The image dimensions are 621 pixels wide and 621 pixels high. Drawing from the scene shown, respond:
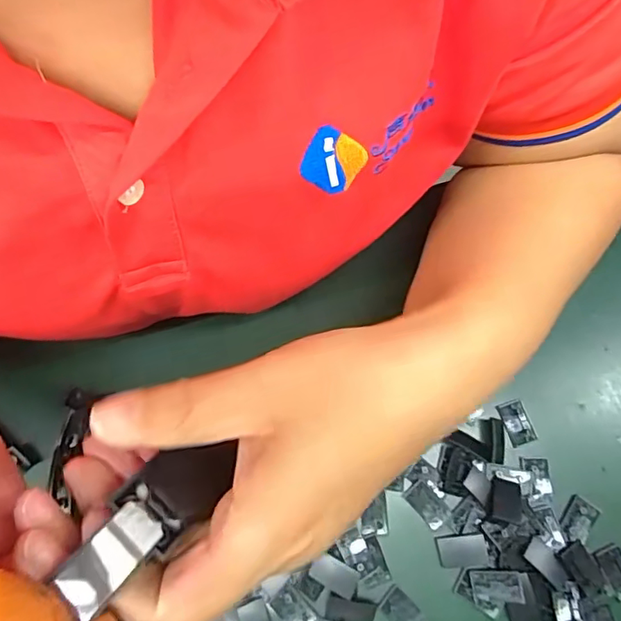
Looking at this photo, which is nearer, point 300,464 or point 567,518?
point 300,464

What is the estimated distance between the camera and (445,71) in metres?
0.20

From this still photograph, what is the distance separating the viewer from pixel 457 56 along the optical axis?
0.622 ft

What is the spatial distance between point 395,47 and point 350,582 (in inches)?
10.46

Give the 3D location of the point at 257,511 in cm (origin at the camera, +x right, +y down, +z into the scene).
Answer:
(-1.6, 5.8, 16.0)

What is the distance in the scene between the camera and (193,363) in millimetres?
348

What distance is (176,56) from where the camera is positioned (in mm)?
159

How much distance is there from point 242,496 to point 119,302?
110mm

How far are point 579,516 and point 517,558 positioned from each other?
0.04 metres

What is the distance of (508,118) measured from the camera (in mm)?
235

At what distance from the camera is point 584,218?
259 millimetres

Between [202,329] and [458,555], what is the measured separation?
20.2 cm

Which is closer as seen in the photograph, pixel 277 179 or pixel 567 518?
pixel 277 179

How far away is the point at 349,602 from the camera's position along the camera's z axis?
1.004ft

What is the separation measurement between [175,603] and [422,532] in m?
0.19

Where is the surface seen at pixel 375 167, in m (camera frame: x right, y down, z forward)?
(0.026, -0.058, 0.209)

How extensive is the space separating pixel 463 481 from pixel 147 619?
0.691ft

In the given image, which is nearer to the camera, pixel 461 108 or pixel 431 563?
pixel 461 108

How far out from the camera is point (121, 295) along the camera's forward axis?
0.746 ft

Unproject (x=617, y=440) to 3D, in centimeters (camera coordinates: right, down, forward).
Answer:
(18.5, 7.7, 33.4)

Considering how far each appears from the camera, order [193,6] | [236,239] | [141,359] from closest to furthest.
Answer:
[193,6]
[236,239]
[141,359]

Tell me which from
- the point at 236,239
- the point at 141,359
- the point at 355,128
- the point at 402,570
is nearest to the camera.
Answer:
the point at 355,128

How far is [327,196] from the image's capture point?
0.711 ft
